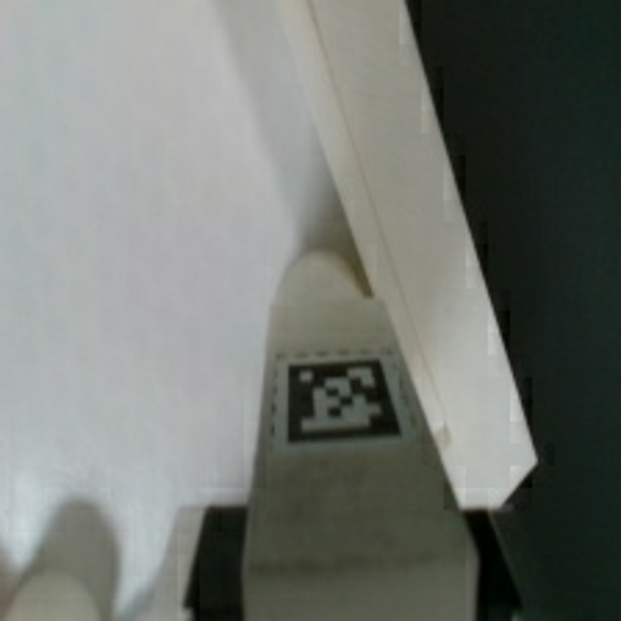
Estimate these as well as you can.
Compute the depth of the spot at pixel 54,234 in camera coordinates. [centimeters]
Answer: Around 13.3 centimeters.
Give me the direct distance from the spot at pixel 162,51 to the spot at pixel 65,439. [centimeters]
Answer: Around 7.7 centimeters.
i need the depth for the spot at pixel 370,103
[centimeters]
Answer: Around 11.1 centimeters.
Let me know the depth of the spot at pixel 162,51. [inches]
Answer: Around 5.0 inches.
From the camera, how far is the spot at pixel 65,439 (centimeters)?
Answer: Around 14.3 centimeters.
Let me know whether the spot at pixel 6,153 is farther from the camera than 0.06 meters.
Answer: Yes.
